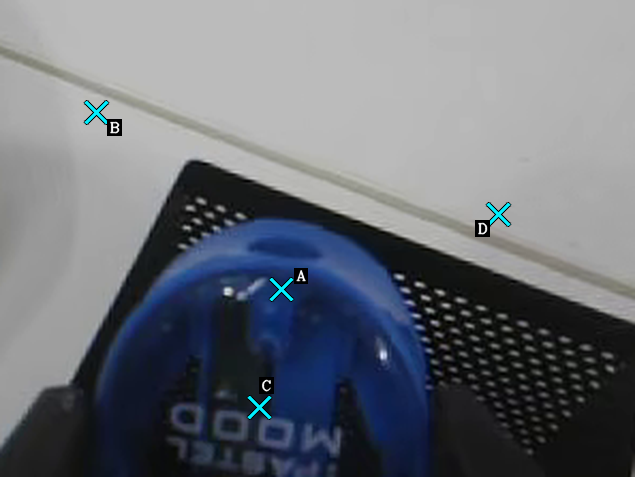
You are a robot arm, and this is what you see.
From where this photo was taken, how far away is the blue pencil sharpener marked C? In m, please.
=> ~0.108m
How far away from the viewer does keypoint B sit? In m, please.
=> ~0.291m
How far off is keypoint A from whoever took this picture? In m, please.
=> ~0.106m
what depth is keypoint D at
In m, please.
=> ~0.297m
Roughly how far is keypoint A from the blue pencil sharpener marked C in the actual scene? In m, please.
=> ~0.012m
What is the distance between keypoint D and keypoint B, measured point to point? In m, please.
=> ~0.116m
